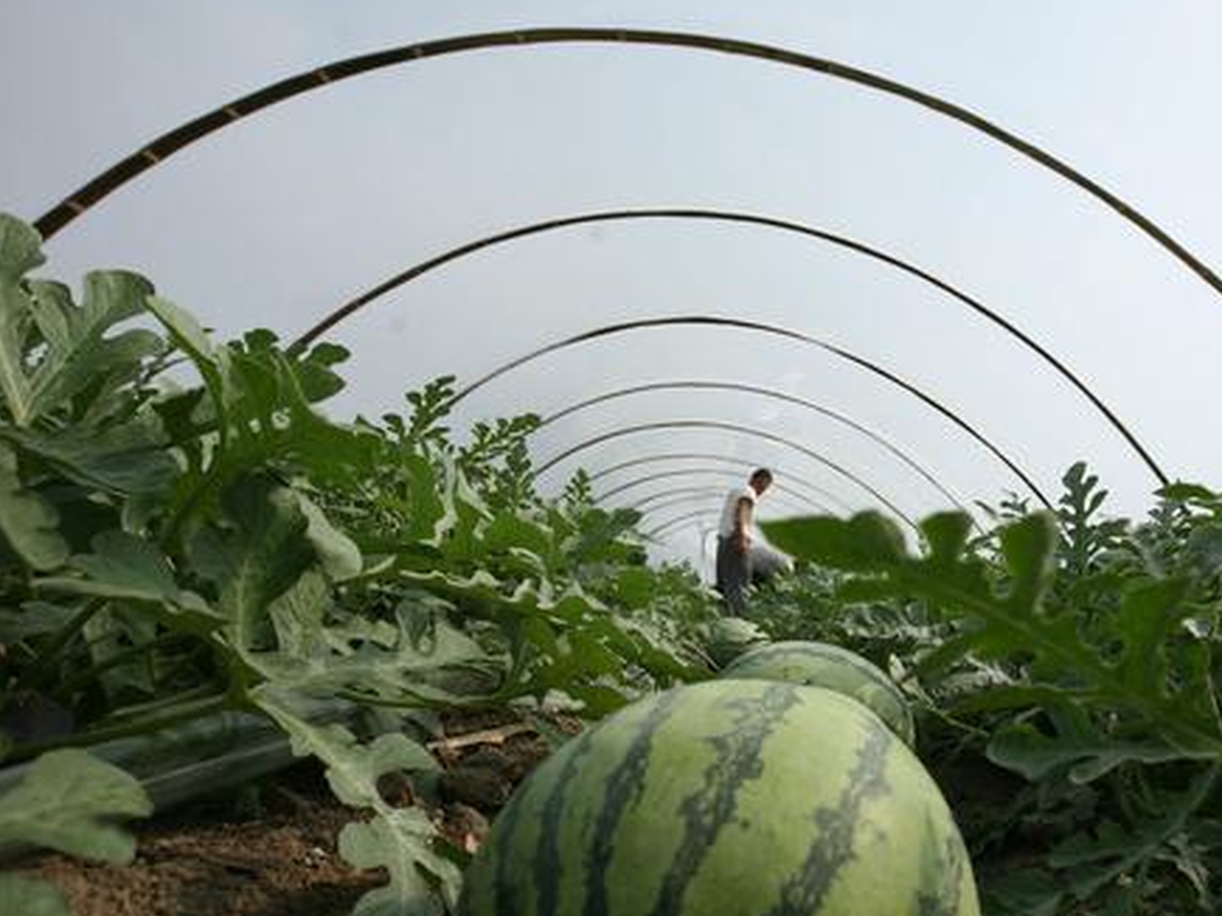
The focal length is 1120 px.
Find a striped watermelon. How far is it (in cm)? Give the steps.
Position in the image: (830, 678)
Edges: (751, 650), (908, 706)
Size in the image = sqrt((908 - 751)^2 + (706 - 650)^2) = 167 px
Actual size: about 22.9 cm
Depth = focal length * actual size / size in the image = 1120 * 22.9 / 167 = 153.6 cm
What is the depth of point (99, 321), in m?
1.203
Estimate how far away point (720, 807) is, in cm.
96.1
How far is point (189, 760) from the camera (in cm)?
120.5
